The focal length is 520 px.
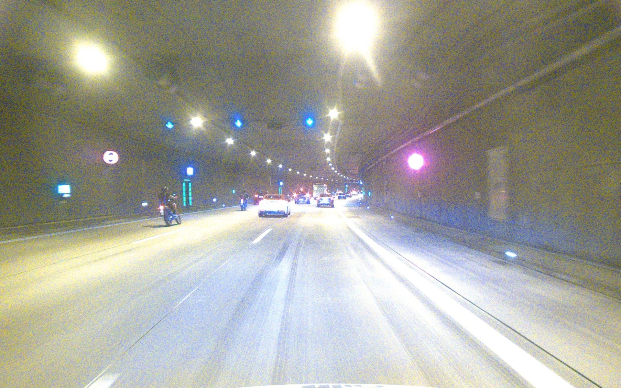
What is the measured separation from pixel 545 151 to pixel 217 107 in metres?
15.6

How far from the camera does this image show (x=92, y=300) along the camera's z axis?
726 centimetres

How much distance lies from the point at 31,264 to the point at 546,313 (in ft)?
31.4

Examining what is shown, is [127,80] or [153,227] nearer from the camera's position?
[127,80]

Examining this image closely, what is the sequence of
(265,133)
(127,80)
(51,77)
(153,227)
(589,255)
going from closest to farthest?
(589,255) < (51,77) < (127,80) < (153,227) < (265,133)

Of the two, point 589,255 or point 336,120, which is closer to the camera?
point 589,255

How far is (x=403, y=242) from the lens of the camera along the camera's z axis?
1624cm

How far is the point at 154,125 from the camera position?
27899 mm

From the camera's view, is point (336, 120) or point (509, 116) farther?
point (336, 120)

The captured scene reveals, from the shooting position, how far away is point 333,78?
2060 centimetres

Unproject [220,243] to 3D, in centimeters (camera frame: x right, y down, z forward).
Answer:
(-281, 147, 1540)

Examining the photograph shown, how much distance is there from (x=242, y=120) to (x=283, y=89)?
17.6ft

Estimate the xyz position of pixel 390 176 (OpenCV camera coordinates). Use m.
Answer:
(5.66, -1.05, 39.45)

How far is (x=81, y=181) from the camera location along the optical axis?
23607 millimetres

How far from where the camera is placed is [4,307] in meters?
6.72

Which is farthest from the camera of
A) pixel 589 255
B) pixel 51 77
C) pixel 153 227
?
pixel 153 227

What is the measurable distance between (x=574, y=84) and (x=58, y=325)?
34.4 ft

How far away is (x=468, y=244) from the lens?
15675 millimetres

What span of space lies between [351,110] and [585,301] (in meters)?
18.3

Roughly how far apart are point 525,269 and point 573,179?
2.19m

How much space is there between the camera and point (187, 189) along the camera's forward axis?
139 ft

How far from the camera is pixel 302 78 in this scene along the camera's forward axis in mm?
20444

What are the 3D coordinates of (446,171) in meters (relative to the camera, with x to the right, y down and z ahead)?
(5.45, -0.77, 21.75)
